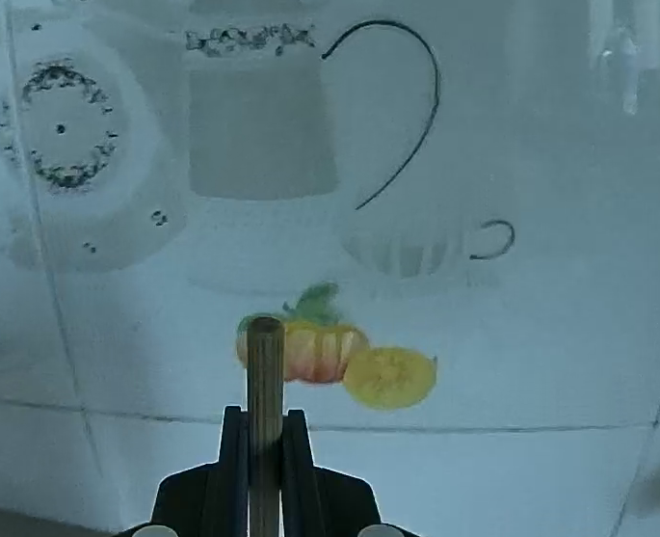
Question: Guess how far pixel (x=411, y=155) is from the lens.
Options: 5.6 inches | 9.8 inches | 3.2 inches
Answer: 9.8 inches

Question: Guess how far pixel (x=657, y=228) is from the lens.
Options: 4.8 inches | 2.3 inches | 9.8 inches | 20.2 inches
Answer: 9.8 inches

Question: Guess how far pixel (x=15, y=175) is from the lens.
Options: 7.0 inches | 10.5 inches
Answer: 10.5 inches

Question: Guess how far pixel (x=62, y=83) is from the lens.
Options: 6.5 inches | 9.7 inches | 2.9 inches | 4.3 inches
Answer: 9.7 inches

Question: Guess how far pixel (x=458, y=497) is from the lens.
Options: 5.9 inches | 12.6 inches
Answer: 12.6 inches

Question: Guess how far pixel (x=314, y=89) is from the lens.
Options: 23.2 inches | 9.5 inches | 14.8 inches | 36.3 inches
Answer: 9.5 inches

